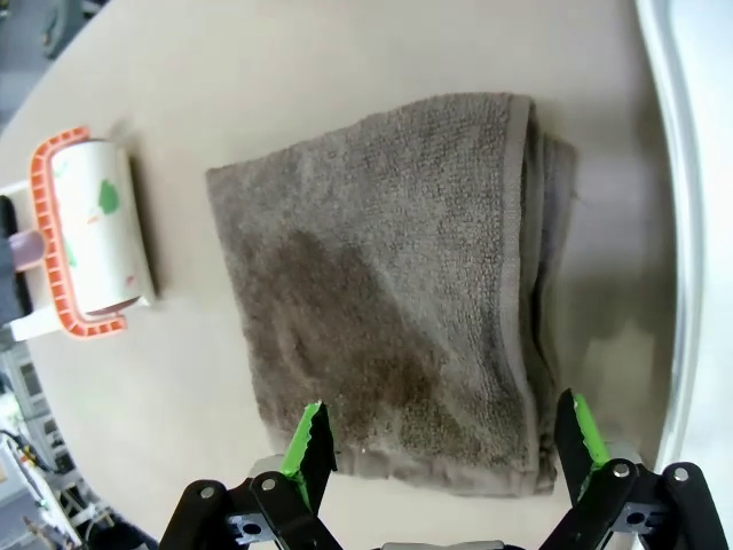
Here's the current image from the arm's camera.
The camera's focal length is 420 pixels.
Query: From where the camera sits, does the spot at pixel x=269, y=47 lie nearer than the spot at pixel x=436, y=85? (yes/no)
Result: No
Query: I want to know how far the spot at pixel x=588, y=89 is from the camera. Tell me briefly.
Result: 0.120 meters from the camera.
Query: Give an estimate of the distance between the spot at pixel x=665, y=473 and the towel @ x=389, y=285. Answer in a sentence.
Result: My estimate is 0.114 meters.
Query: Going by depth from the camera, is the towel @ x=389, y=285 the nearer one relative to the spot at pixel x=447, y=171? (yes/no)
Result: No
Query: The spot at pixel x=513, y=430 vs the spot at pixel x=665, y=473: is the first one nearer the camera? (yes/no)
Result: No
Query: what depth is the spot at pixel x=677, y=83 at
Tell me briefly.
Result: Roughly 0.093 meters.
